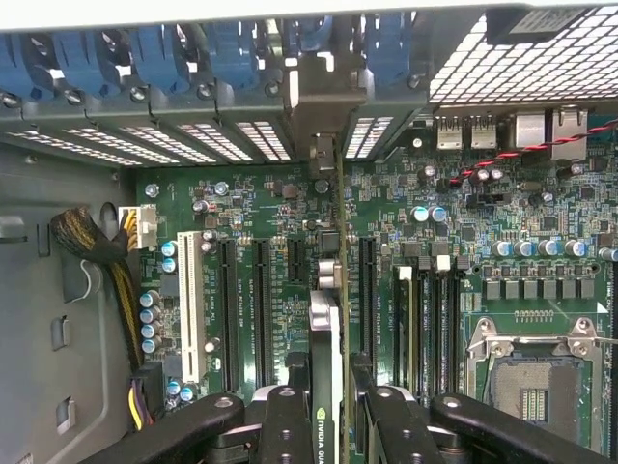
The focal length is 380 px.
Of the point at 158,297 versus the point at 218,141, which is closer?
the point at 218,141

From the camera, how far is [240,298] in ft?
0.74

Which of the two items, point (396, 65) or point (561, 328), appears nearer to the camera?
point (396, 65)

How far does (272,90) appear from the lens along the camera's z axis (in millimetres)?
112

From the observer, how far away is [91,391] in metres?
0.19

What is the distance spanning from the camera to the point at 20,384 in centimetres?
14.9

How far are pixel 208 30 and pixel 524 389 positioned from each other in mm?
240

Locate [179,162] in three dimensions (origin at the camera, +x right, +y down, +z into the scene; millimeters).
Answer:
(-71, -40, 208)

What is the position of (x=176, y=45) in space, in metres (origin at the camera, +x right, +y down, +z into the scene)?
(-0.035, -0.051, 0.101)

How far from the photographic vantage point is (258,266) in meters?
0.22

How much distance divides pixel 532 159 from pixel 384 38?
5.92 inches

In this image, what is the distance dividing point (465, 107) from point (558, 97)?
0.130 ft

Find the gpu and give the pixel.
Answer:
[325,328]

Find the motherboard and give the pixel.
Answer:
(542, 241)

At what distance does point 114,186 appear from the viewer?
0.21 meters

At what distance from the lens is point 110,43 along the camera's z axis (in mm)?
105

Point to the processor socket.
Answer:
[531, 377]

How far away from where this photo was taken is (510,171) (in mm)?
214

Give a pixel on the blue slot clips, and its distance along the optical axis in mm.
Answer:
(237, 47), 98 mm

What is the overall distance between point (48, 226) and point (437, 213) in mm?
194

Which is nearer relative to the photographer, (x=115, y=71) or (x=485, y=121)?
(x=115, y=71)
